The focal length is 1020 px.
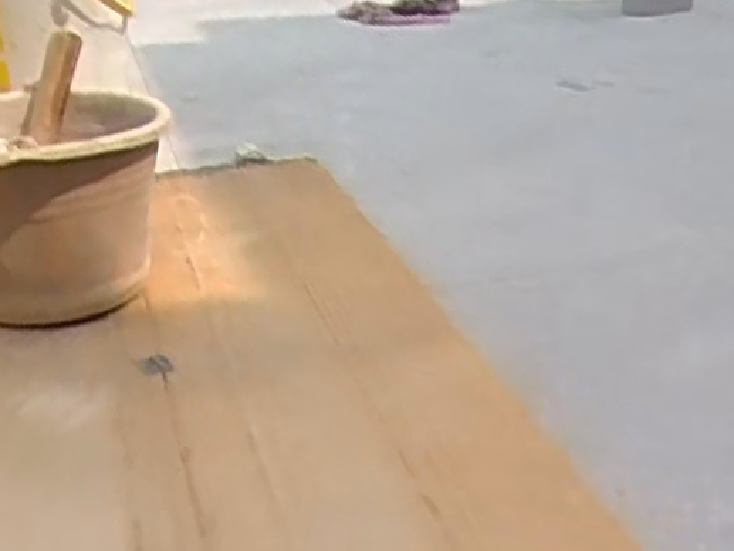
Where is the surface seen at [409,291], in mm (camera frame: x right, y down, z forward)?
(46, 18, 1106)

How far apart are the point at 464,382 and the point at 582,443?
0.129 meters

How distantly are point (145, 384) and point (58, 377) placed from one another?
8.2cm

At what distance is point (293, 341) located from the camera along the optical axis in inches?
40.18

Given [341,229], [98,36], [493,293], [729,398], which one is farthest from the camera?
[98,36]

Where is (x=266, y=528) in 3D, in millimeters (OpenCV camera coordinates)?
(-76, 190, 763)

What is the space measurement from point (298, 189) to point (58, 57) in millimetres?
356

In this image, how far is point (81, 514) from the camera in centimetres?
78.7

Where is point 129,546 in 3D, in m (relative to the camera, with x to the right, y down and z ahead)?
(-0.176, 0.200, 0.749)

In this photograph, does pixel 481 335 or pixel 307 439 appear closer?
pixel 307 439

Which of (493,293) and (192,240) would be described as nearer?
(493,293)

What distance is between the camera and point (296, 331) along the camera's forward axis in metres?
1.037

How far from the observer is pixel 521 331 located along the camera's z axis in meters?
1.010

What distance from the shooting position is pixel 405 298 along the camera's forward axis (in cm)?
109.2

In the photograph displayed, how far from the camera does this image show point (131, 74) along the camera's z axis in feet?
5.567

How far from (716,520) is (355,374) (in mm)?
333

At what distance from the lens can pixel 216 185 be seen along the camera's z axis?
1391 mm

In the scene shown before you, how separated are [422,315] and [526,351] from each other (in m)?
0.123

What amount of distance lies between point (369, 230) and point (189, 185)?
0.296 metres

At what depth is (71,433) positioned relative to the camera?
886 mm

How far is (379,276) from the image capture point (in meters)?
1.133

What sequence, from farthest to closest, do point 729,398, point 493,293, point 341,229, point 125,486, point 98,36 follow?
1. point 98,36
2. point 341,229
3. point 493,293
4. point 729,398
5. point 125,486

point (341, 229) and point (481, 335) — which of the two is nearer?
point (481, 335)
